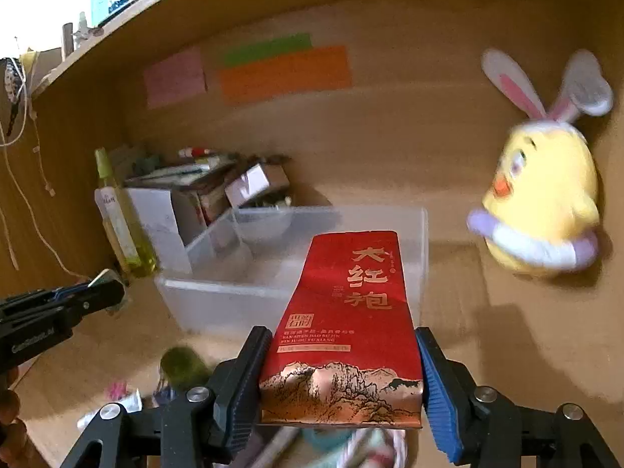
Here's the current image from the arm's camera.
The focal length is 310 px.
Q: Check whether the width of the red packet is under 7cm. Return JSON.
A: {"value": true}
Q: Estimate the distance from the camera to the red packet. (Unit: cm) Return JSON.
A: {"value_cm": 9}
